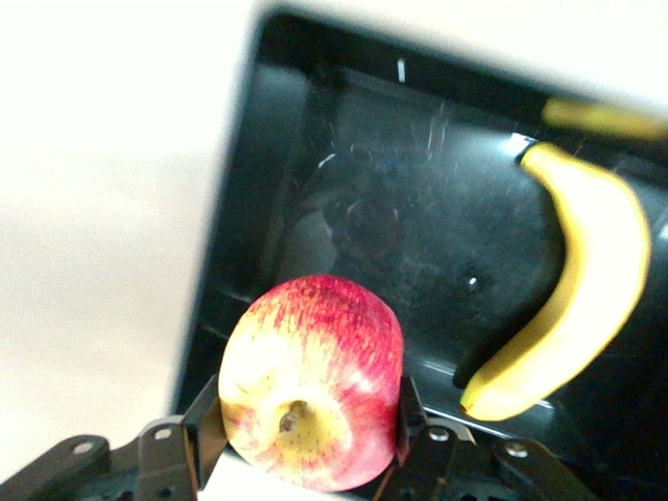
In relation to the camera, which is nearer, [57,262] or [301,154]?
[301,154]

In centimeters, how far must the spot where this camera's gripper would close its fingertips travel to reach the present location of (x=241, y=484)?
26.4

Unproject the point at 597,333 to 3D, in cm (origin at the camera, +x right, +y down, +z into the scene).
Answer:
(16.1, 4.9, 24.8)

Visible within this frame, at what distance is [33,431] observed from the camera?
39.0 centimetres

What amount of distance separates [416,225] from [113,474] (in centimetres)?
22.8

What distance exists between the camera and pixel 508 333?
29.5cm

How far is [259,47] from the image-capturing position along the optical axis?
183 millimetres

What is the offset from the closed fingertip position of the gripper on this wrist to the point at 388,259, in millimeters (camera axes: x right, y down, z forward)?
(48, -59, 130)

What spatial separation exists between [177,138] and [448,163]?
19.5 centimetres

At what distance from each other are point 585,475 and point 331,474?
0.929 ft

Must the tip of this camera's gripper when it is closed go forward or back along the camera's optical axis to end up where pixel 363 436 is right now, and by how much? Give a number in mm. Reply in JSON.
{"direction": "back", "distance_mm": 42}

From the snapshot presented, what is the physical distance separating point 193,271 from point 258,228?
0.09m

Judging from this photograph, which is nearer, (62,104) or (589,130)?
(589,130)

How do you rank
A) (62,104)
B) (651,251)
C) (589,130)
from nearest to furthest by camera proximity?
(589,130) → (651,251) → (62,104)

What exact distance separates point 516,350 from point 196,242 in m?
0.25

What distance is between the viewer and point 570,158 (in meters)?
0.26

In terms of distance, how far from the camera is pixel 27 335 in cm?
36.2

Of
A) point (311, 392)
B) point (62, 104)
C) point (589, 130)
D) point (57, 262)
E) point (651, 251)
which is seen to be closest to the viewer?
point (311, 392)

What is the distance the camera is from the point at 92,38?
287 mm

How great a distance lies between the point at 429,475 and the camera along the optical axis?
0.09m

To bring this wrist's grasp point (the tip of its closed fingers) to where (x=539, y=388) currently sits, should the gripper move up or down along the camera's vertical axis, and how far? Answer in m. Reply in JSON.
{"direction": "down", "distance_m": 0.025}

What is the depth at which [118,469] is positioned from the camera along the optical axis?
0.344ft

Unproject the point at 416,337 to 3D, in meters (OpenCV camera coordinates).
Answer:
(0.060, 0.063, 0.307)

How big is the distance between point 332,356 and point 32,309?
35.5 centimetres

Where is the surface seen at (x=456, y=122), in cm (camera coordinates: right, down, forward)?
(7.8, -8.7, 26.4)

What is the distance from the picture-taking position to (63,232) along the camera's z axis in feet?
1.08
